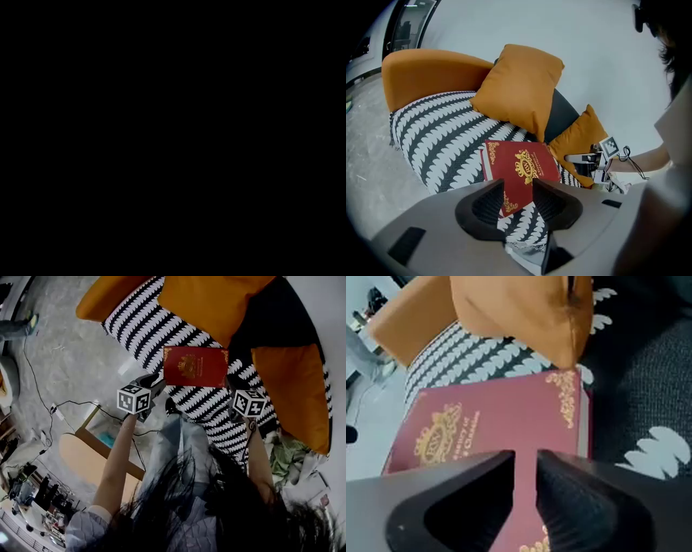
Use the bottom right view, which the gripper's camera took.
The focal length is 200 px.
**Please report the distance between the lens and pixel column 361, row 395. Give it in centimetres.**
About 193.1 centimetres from the camera.

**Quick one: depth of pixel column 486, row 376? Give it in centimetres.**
About 33.9 centimetres from the camera.

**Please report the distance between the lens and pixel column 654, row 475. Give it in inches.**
Roughly 6.7 inches.

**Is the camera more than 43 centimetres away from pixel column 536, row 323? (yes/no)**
no

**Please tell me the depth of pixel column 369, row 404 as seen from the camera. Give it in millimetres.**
That's 1682 millimetres.

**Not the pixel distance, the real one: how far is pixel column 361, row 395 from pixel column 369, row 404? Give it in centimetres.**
They're about 42.5 centimetres apart.

